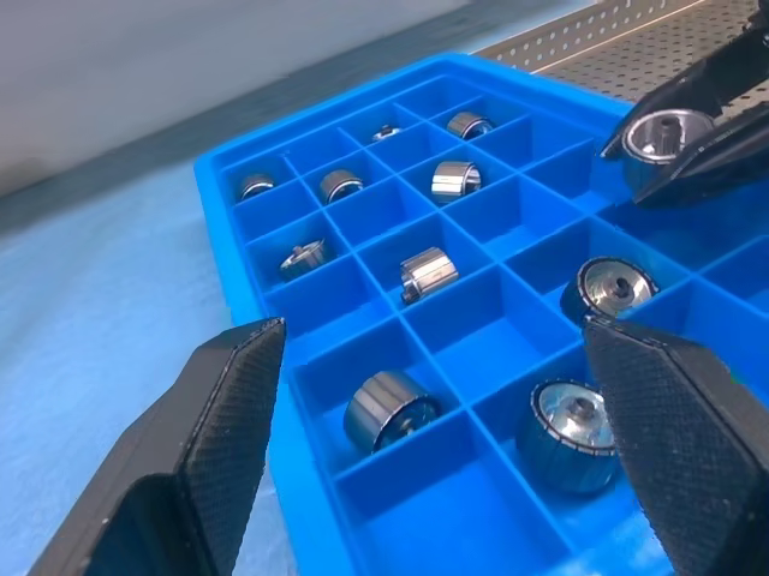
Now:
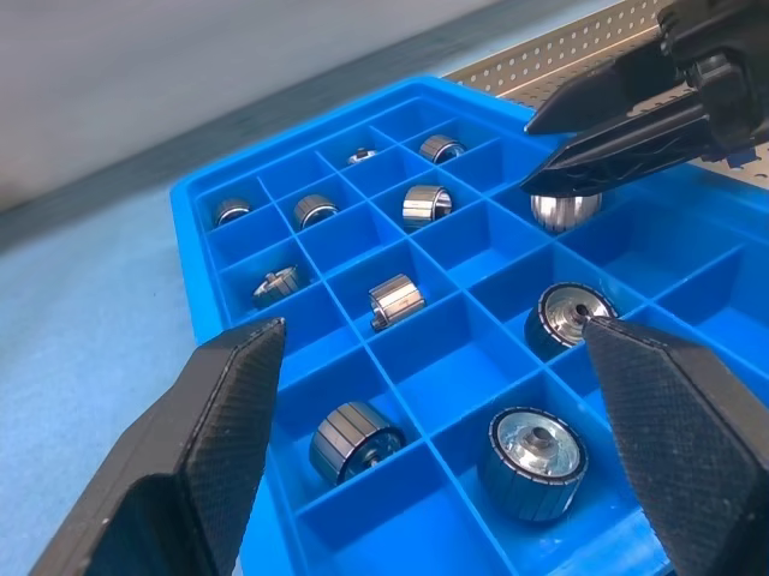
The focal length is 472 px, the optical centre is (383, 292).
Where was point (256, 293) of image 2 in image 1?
[283, 265]
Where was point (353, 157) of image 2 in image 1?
[378, 135]
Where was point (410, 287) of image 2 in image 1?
[443, 259]
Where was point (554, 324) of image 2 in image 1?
[593, 298]
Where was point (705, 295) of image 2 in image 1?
[751, 270]
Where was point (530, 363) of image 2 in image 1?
[570, 335]
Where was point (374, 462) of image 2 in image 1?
[410, 431]
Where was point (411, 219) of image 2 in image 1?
[440, 194]
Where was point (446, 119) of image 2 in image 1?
[474, 96]
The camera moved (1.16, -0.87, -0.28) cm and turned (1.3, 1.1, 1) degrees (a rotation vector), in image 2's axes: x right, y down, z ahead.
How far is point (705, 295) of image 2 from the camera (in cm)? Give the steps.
In image 1: (751, 270)
Lens distortion: too large to triangulate
Depth by eye ≈ 19.5 cm
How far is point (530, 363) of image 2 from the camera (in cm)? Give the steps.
In image 1: (570, 335)
Lens distortion: small
With the camera's turn undone = (570, 335) rotated by (-1.3, -1.1, -1) degrees = (561, 342)
Parallax in x = 561 - 530 = 31 px
Pixels from centre = 561 - 383 = 178 px
Depth = (focal length · move right - pixels from centre · move ahead) / parallax = (472 · 1.16 - 178 · (-0.28)) / 31 = (547.52 - (-49.84)) / 31 = 597.36 / 31 = 19.3 cm
